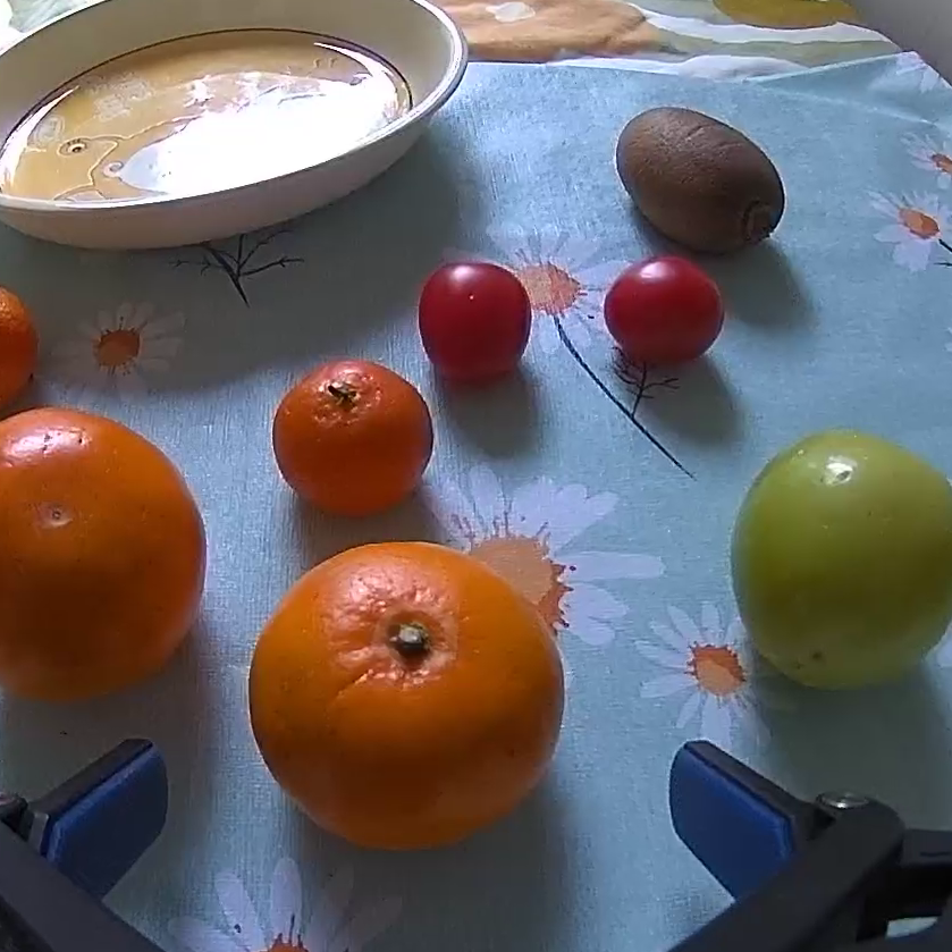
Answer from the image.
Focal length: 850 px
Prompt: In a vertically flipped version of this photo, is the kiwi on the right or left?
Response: Right.

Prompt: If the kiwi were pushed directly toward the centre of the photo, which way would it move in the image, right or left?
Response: Left.

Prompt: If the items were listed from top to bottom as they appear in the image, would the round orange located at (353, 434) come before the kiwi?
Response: No.

